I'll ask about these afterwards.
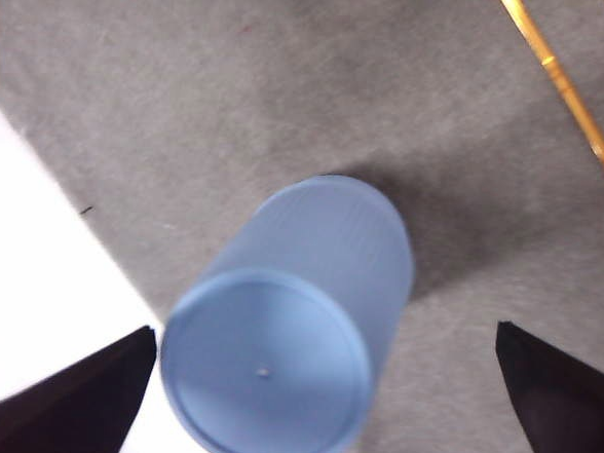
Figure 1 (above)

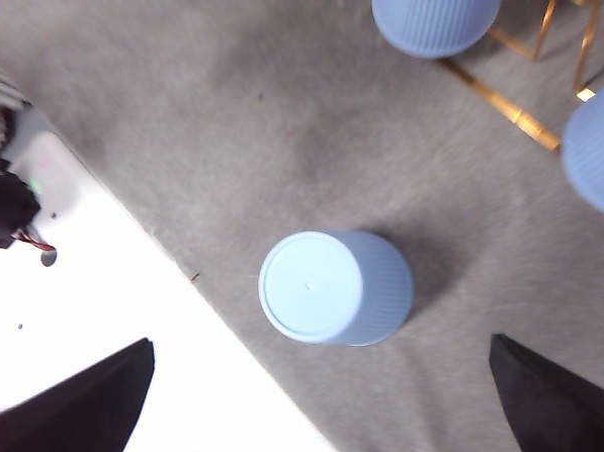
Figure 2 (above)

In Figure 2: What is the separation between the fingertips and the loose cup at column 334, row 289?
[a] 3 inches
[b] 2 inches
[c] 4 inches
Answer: [c] 4 inches
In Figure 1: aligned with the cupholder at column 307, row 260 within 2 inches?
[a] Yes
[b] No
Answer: [a] Yes
